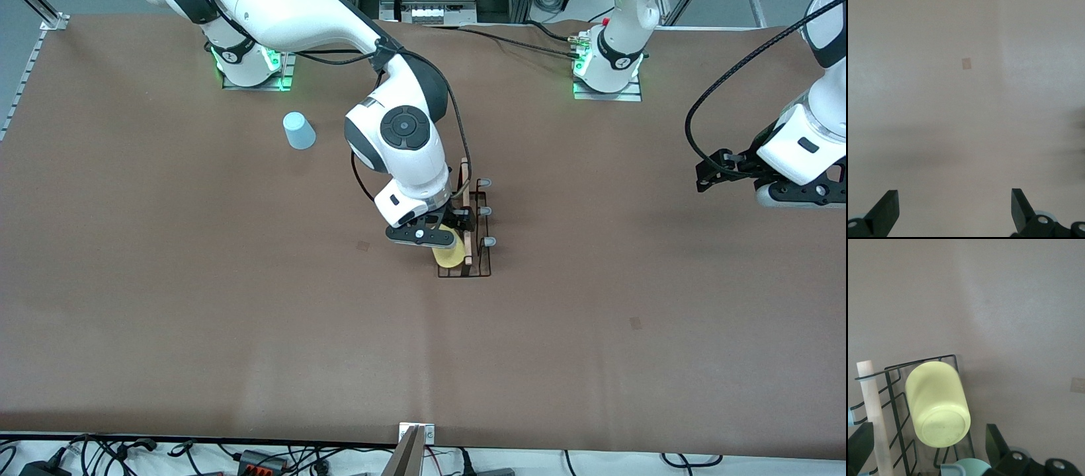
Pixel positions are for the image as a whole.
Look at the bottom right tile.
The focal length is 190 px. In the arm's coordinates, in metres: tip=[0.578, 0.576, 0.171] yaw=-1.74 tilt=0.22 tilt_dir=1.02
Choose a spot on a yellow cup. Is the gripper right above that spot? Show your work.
Yellow cup: pixel (938, 404)
Going straight down, the gripper lands at: (935, 421)
Error right in the image: about 0.003 m
Error up in the image: about 0.016 m
Image right, in the arm's axes = (cos(yaw), sin(yaw)) = (cos(-1.74), sin(-1.74)) = (-0.168, -0.986)
Image up, in the arm's axes = (-sin(yaw), cos(yaw)) = (0.986, -0.168)
Move = error right * image right + error up * image up = 0.003 * (-0.168, -0.986) + 0.016 * (0.986, -0.168) = (0.015, -0.006) m
Goal = tip + move = (0.578, 0.576) + (0.015, -0.006) = (0.593, 0.570) m
Distance to move = sqrt(0.015^2 + (-0.006)^2) = 0.016 m
Lined up (within 0.02 m)? 0.016 < 0.02, so yes
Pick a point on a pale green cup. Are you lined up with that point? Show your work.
Pale green cup: pixel (977, 467)
Going straight down, the gripper lands at: (935, 421)
Error right in the image: about 0.037 m
Error up in the image: about -0.082 m
Image right, in the arm's axes = (cos(yaw), sin(yaw)) = (cos(-1.74), sin(-1.74)) = (-0.168, -0.986)
Image up, in the arm's axes = (-sin(yaw), cos(yaw)) = (0.986, -0.168)
Move = error right * image right + error up * image up = 0.037 * (-0.168, -0.986) + (-0.082) * (0.986, -0.168) = (-0.087, -0.023) m
Goal = tip + move = (0.578, 0.576) + (-0.087, -0.023) = (0.491, 0.553) m
Distance to move = sqrt((-0.087)^2 + (-0.023)^2) = 0.090 m
Lined up (within 0.02 m)? 0.090 >= 0.02, so no
